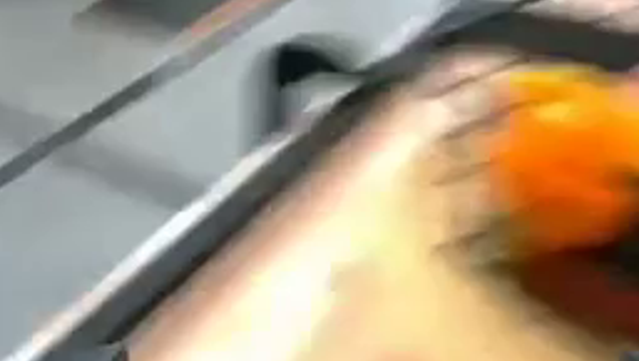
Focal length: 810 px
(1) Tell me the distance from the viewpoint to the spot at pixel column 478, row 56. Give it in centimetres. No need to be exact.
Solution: 69 centimetres.
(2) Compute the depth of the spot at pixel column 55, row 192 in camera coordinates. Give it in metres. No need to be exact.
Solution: 2.02 metres.
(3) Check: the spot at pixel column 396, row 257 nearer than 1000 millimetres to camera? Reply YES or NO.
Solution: YES.
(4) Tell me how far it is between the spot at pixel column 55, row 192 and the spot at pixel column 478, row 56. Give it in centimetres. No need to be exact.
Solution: 156 centimetres.
